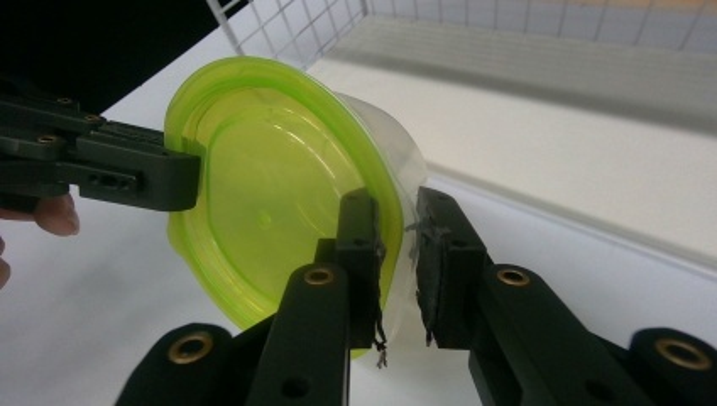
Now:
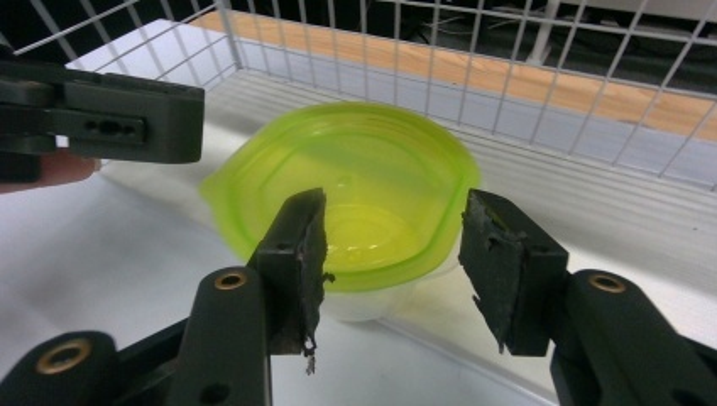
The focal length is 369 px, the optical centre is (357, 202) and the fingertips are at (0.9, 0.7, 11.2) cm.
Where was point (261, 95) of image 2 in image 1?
[391, 35]
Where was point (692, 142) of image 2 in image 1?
out of view
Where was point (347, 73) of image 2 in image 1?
[476, 4]
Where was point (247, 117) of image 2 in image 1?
[383, 54]
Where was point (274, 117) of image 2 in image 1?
[406, 53]
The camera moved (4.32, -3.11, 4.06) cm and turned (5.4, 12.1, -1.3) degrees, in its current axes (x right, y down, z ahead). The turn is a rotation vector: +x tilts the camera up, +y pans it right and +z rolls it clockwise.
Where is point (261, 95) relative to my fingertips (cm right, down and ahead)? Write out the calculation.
Match in image 1: (391, 35)
Lens distortion: small
Corrected for the turn = (391, 35) rotated by (-5.4, -12.1, 1.3) degrees = (316, 75)
Parallax in x = 316 − 261 = 55 px
Pixels from centre = 316 − 357 = -41 px
Depth = (focal length × move right − pixels from centre × move ahead) ÷ parallax = (369 × 4.32 − (-41) × 4.06) ÷ 55 = (1594.08 − (-166.46)) ÷ 55 = 1760.54 ÷ 55 = 32.0 cm
Right of the camera = (x − centre x) × depth ÷ focal length = (261 − 357) × 32.0 ÷ 369 = -8.3 cm
Down from the camera = (y − centre y) × depth ÷ focal length = (95 − 202) × 32.0 ÷ 369 = -9.3 cm
Offset = (right, down, depth) − fingertips = (-8.3, -9.3, 32.0) − (0.9, 0.7, 11.2) = (-9.2, -10.0, 20.8) cm
Would closing now pinch that exact spot? no
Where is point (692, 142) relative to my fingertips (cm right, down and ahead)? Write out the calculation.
Match in image 1: out of view, so can't triangulate
Depth ≈ 24.1 cm
Right of the camera ≈ 22.1 cm
Down from the camera ≈ -3.9 cm
Offset = (right, down, depth) − fingertips = (22.1, -3.9, 24.1) − (0.9, 0.7, 11.2) = (21.2, -4.6, 12.9) cm
Would closing now pinch that exact spot? no
